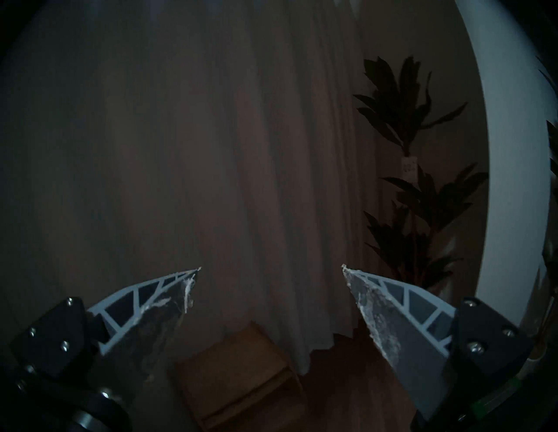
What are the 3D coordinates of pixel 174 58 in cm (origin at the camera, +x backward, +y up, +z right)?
(-62.3, 52.0, -33.6)

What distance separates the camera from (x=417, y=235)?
1.08 m

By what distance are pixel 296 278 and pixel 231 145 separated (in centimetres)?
66.3

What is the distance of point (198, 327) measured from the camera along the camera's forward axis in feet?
2.71

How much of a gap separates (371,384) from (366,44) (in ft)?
6.35

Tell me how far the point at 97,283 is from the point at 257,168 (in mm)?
673

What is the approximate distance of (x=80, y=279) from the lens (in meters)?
0.54

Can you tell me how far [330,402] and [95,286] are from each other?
44.53 inches

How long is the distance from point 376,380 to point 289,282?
2.383 feet

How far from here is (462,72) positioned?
0.83 m

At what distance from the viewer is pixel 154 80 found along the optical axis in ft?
1.99

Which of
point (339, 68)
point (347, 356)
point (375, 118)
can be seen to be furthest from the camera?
point (347, 356)

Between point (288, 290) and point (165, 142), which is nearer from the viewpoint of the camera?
point (165, 142)

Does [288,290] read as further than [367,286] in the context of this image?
Yes

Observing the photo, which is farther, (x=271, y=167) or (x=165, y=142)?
(x=271, y=167)

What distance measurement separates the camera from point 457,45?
2.560ft

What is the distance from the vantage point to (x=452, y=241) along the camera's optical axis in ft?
3.77

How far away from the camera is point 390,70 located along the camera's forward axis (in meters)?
0.80

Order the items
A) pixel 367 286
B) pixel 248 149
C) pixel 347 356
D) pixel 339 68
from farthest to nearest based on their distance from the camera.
pixel 347 356
pixel 339 68
pixel 248 149
pixel 367 286

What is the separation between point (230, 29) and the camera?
69.4 cm

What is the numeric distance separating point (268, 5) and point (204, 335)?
1426 mm

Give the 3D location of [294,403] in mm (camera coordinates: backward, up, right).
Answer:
(-787, -802, 80)

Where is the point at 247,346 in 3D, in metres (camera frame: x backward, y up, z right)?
(-0.896, -0.586, -0.126)
